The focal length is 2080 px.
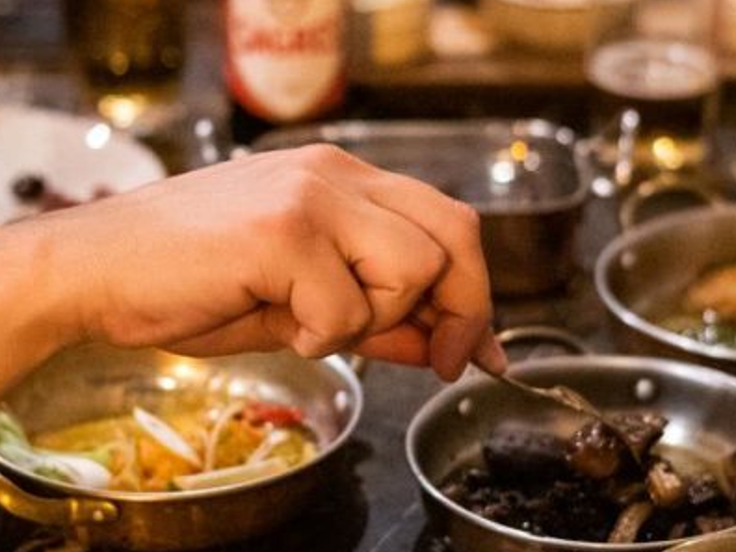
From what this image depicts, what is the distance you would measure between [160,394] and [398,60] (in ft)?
2.58

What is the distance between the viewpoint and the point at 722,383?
1.67 metres

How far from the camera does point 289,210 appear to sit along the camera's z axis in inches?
54.4

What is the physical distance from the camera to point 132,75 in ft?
7.79

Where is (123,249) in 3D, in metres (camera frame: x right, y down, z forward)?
(-0.16, -0.02, 1.39)

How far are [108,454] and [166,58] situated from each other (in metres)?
0.83

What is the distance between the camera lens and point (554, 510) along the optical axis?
151 cm

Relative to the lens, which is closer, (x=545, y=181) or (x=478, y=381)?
(x=478, y=381)

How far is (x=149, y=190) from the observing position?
1.45 m

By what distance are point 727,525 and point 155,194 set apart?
472mm

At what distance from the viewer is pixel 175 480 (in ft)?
5.22

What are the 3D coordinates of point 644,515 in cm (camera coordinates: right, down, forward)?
(20, 17, 149)

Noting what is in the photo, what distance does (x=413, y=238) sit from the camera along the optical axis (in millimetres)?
1406

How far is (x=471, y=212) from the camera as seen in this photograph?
1.46m

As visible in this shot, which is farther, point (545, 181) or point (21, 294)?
point (545, 181)

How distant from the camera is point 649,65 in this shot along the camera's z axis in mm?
2267

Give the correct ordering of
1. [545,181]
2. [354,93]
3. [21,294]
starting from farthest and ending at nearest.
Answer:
[354,93] → [545,181] → [21,294]

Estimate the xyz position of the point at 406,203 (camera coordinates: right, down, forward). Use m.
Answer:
(0.03, -0.05, 1.44)

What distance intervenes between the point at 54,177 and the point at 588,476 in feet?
2.88

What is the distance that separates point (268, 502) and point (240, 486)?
0.12ft

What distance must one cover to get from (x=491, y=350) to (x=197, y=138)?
2.73 ft

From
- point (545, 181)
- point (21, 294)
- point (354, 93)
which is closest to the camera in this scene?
point (21, 294)

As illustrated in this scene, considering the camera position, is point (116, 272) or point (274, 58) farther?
point (274, 58)
